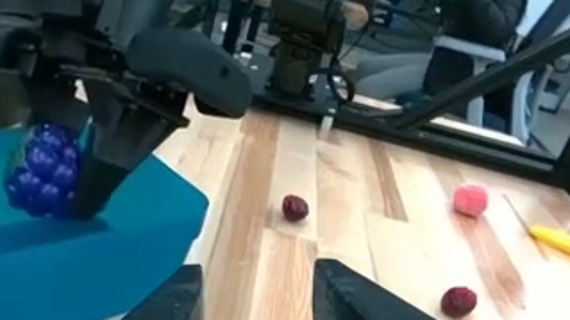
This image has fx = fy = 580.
[request] How far is the surface at (x=174, y=118) from where the picture was taken?
(A) 0.308 metres
(B) 0.197 metres
(C) 0.126 metres
[reply] A
[request] Which of these two is further from the camera: the surface at (x=136, y=67), the surface at (x=502, y=269)?
(A) the surface at (x=502, y=269)
(B) the surface at (x=136, y=67)
[reply] A
[request] The surface at (x=499, y=172) is how far from the camera?
(A) 6.186 metres
(B) 1.560 metres
(C) 3.107 metres
(D) 0.784 metres
[reply] D
[request] Of the surface at (x=251, y=147) and the surface at (x=102, y=183), which sits deeper in the scene?
(A) the surface at (x=102, y=183)
(B) the surface at (x=251, y=147)
[reply] B
[request] Let me know the depth of the surface at (x=315, y=163).
(A) 0.304 metres
(B) 0.639 metres
(C) 0.145 metres
[reply] B
[request] Next, the distance between the surface at (x=315, y=163) and the surface at (x=136, y=67).
(A) 0.385 metres
(B) 0.181 metres
[reply] A
[request] Work out how far the surface at (x=499, y=172) is from the surface at (x=502, y=269).
(A) 0.526 metres
(B) 1.018 metres
(C) 1.969 metres
(D) 0.272 metres
[reply] D
